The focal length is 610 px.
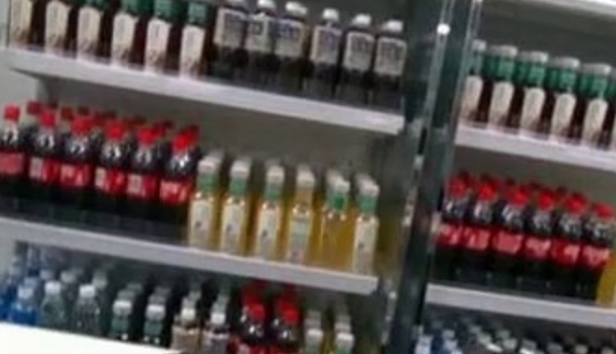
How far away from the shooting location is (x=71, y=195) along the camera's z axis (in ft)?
4.286

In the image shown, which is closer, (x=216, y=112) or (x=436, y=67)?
(x=436, y=67)

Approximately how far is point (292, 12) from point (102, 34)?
1.342ft

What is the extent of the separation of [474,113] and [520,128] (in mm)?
114

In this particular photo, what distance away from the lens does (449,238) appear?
4.472 feet

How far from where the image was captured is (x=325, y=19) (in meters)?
1.347

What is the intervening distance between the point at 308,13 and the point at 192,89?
307mm

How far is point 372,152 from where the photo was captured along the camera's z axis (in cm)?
161.4

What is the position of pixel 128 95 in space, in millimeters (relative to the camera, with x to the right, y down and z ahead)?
(-457, -206, 1566)

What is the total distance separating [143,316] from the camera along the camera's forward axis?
1.400 metres

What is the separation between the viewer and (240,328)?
136.7 centimetres

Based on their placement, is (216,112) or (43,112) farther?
(216,112)

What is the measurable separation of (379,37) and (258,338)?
717mm

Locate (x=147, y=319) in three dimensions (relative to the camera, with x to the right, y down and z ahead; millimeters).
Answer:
(-357, 318, 1341)

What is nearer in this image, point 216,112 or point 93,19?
point 93,19

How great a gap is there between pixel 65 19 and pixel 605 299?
136.4cm

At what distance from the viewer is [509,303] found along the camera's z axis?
135.0 centimetres

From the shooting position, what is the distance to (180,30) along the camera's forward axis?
4.370 feet

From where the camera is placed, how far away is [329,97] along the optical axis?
4.511 feet

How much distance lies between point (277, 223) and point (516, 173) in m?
0.706

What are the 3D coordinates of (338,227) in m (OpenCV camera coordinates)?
(0.068, 0.113, 1.363)
